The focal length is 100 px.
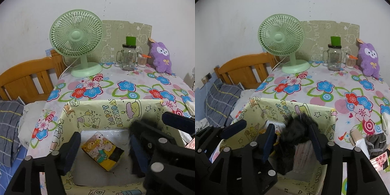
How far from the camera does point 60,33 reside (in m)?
0.309

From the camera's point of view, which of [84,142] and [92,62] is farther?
[92,62]

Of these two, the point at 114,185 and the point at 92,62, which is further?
the point at 92,62

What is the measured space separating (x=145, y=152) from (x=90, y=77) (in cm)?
44.0

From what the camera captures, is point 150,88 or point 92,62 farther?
point 92,62

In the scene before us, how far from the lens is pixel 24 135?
0.342 metres

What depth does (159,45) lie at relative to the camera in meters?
0.485

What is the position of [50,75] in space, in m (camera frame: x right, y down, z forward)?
(-0.345, -0.163, 0.656)

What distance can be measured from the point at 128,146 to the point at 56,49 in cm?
43.2

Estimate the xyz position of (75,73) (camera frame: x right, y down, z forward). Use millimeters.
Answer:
(-115, -125, 496)

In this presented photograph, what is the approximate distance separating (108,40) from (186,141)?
24.24 inches

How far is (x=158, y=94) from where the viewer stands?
336 millimetres

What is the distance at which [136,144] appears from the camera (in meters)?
0.077

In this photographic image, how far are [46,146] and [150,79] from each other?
497 mm

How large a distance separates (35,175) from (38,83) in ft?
2.529

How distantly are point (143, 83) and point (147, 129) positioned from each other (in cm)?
36.4

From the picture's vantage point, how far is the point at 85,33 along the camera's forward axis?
320 mm

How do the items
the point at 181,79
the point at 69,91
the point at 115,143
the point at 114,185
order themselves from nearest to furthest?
the point at 114,185 < the point at 115,143 < the point at 69,91 < the point at 181,79

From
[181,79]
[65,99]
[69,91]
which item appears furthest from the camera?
[181,79]

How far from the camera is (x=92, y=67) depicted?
20.18 inches

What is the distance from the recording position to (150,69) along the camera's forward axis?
0.522m

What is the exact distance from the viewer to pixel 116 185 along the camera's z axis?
0.129 m

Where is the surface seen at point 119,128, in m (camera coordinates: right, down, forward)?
(0.050, 0.071, 0.215)
